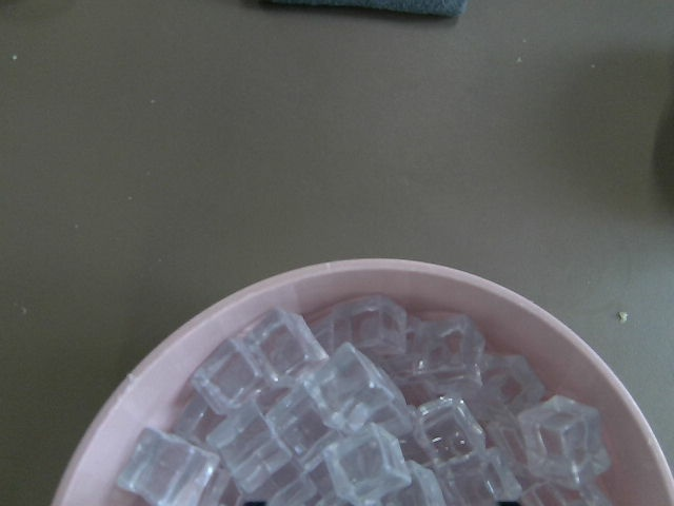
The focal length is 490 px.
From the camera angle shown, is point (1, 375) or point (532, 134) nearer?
point (1, 375)

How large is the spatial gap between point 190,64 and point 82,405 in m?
0.184

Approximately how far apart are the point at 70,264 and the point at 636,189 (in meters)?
0.315

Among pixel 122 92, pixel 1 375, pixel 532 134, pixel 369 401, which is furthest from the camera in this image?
pixel 532 134

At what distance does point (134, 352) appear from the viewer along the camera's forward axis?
24.1cm

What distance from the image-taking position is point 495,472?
0.633 feet

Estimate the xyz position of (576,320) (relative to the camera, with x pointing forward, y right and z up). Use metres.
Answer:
(0.268, 0.131, -0.038)

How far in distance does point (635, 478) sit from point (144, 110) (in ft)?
0.895

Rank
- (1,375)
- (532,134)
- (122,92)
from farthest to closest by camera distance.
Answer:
(532,134)
(122,92)
(1,375)

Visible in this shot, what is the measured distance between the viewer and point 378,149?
0.888 feet

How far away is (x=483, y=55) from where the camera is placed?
0.939ft

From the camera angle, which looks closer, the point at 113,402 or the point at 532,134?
the point at 113,402

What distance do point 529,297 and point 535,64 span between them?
13.9cm

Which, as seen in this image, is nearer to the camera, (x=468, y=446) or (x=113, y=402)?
(x=113, y=402)

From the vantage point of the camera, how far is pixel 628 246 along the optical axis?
0.913ft

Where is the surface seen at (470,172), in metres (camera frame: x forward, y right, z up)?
(0.275, 0.074, 0.045)

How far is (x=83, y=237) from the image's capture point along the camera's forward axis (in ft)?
0.810

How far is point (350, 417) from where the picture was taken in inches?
7.35

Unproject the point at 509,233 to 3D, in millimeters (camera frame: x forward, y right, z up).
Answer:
(272, 95, 10)

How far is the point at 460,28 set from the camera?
28.7 centimetres

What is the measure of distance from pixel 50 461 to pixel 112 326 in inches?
2.68

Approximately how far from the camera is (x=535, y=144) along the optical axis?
0.281 meters

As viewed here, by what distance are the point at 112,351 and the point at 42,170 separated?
0.100 m
